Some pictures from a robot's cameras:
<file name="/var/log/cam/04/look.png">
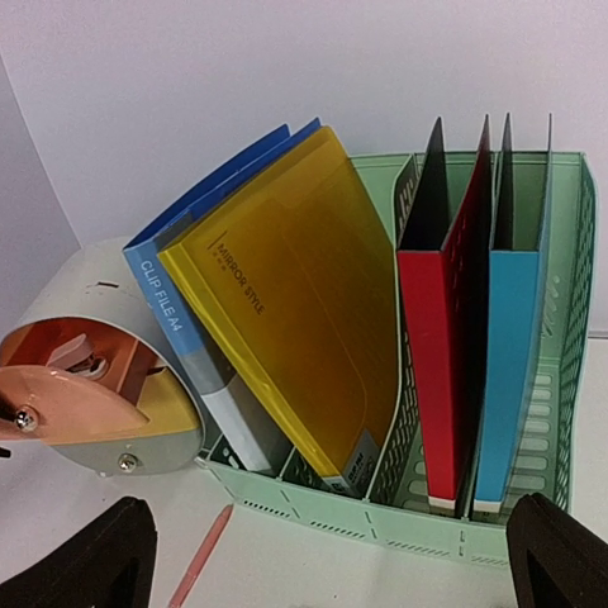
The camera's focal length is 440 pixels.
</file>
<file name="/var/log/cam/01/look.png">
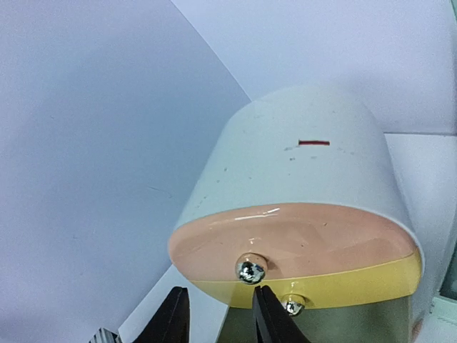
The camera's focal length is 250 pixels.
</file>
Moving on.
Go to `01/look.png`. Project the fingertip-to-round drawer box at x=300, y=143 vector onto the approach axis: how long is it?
Looking down the gripper's axis, the fingertips are behind the round drawer box at x=300, y=143 by 94 mm.
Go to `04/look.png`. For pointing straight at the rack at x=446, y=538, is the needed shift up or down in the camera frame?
In the wrist camera frame, the gripper points at the rack at x=446, y=538 by going down.
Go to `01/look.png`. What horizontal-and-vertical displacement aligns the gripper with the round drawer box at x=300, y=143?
In the plane normal to the approach direction, the tool must move to align with the round drawer box at x=300, y=143 by 55 mm right and 33 mm up.
